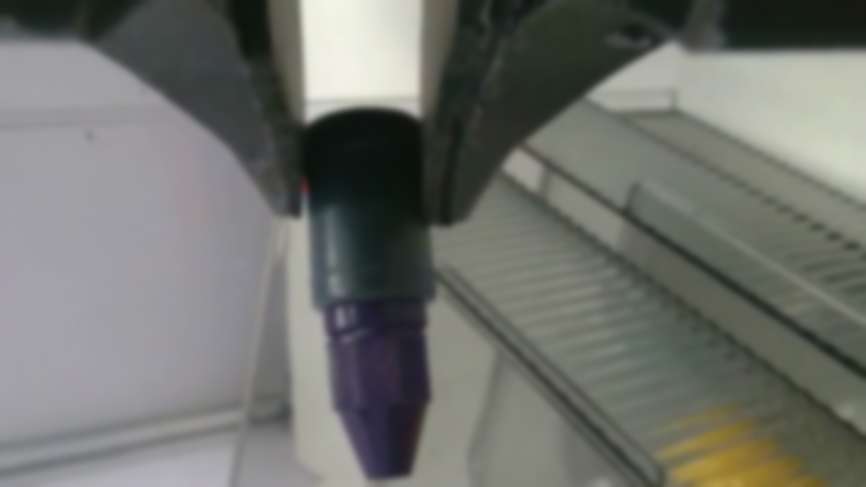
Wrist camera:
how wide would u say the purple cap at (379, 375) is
roughly 15 mm
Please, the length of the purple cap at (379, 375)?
roughly 26 mm
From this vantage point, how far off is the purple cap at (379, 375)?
roughly 125 mm
